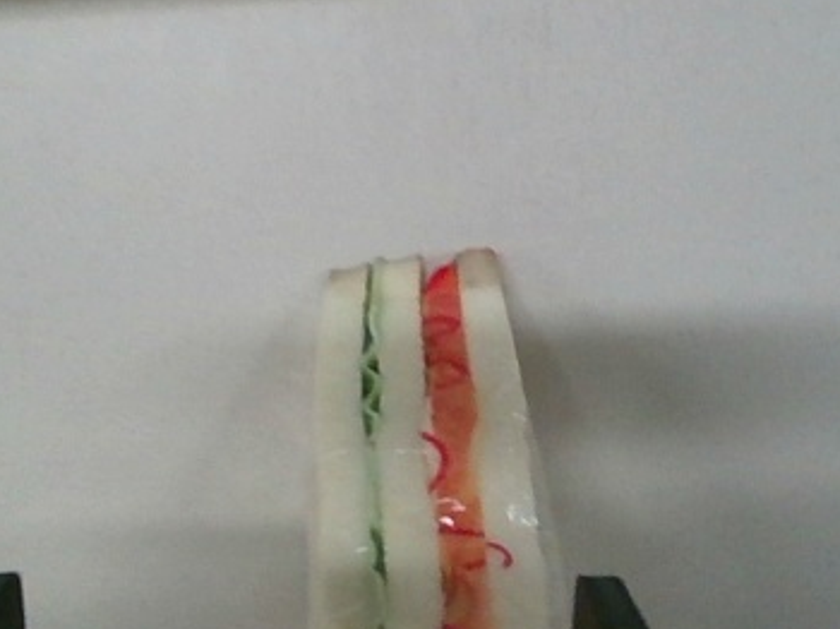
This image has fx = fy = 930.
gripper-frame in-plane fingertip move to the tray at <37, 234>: 8 cm left / 5 cm up.
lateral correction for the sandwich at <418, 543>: Right.
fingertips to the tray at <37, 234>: 14 cm.
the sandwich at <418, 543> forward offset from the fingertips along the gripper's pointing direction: 4 cm.
